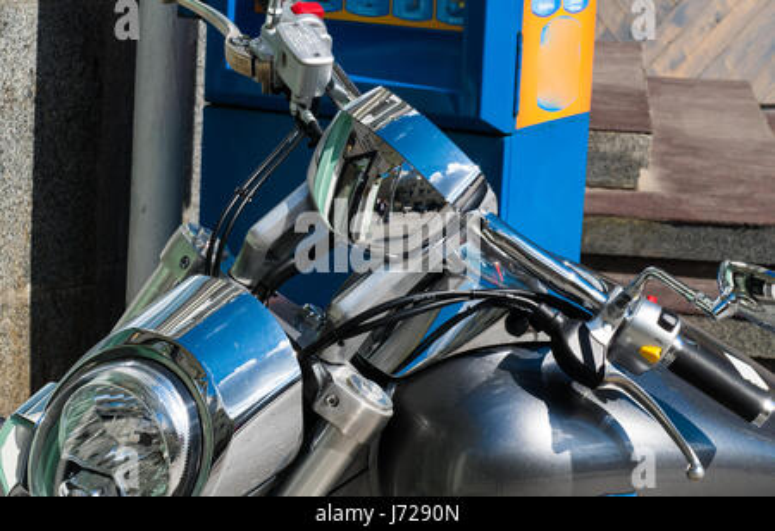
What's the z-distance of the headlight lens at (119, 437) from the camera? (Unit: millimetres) Around 1772 mm.
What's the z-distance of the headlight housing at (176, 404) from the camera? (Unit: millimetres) Around 1744 mm.
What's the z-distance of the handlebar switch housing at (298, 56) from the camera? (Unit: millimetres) Around 1824 mm.
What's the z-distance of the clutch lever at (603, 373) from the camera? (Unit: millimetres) Around 1800 mm.
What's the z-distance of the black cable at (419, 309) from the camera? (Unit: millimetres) Around 1835 mm.
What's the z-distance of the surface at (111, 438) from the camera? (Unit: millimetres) Around 1779 mm.
